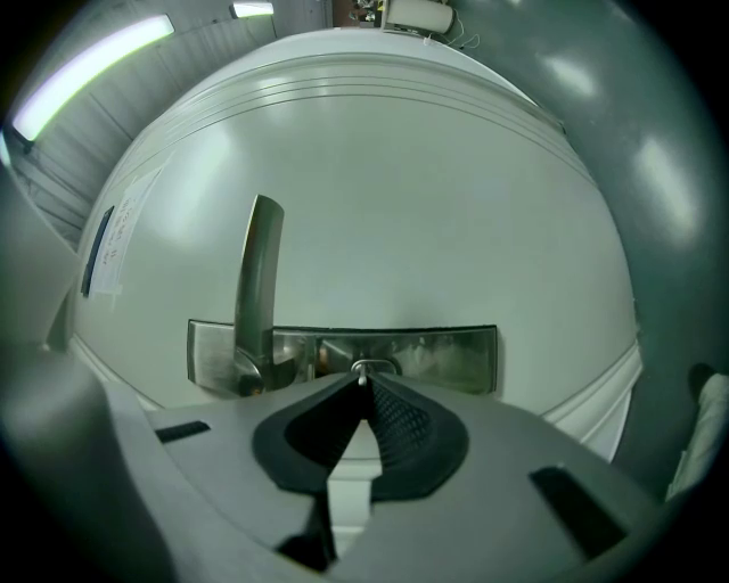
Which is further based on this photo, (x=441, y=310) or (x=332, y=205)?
(x=332, y=205)

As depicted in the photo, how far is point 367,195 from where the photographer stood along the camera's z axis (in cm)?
18.0

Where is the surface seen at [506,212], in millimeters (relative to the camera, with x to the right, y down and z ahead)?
(194, -106, 188)

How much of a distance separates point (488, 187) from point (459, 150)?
80mm

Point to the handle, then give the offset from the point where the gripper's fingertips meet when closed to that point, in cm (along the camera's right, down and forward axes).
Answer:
(256, 280), offset (-5.8, -5.8, -1.4)

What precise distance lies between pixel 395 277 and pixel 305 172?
173 millimetres

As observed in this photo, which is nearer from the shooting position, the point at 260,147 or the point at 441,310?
the point at 441,310

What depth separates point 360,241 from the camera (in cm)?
16.7

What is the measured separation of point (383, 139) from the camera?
0.20 meters

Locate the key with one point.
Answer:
(362, 370)

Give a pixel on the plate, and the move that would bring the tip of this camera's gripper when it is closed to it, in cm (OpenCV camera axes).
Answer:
(445, 353), offset (7.8, 0.4, 3.3)

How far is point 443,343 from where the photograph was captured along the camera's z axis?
0.14 meters

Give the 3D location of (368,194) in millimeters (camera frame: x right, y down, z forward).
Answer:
(3, -108, 180)

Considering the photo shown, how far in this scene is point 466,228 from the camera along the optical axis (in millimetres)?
176

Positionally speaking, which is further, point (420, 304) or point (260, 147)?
point (260, 147)

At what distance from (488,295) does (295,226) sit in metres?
0.22

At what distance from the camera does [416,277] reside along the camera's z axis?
162mm

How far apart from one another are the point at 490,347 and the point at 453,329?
0.153 ft

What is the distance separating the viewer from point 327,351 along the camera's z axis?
0.438 ft

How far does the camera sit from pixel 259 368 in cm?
8.6
